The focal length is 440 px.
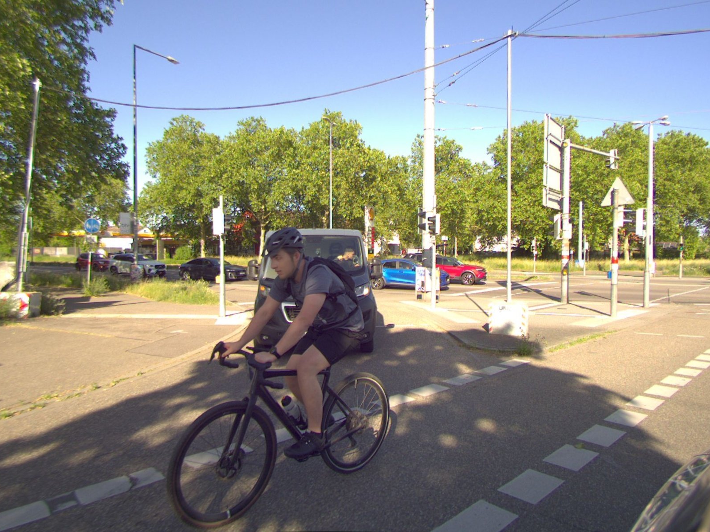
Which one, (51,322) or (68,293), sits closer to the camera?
(51,322)

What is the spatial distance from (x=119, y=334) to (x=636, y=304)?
50.1 ft

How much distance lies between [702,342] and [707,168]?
70930 millimetres

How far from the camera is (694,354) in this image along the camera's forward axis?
7.41 meters

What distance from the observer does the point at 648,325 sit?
10.6 metres

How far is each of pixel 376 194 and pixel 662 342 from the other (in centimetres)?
3844

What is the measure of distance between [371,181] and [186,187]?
71.5ft

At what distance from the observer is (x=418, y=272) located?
17.2 metres

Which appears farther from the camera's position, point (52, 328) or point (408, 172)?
point (408, 172)

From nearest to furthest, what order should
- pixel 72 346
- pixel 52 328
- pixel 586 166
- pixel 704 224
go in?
pixel 72 346
pixel 52 328
pixel 586 166
pixel 704 224

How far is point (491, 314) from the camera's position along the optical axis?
917 cm

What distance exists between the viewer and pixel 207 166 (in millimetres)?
50428

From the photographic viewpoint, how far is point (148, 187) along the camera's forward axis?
53784 millimetres

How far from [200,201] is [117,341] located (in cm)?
4693

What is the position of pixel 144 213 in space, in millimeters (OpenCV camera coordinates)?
(-28240, -6774, 57409)

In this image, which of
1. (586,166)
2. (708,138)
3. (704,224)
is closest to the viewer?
(586,166)

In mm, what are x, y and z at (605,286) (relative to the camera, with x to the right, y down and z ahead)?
(12222, 970, 22318)

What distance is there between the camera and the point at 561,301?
53.3 ft

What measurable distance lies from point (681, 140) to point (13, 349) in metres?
68.2

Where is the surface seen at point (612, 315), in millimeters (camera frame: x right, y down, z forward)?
(6862, 1264, 12212)

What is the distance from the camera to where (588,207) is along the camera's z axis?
52638mm

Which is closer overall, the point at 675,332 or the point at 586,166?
the point at 675,332

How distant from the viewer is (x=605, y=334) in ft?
30.6
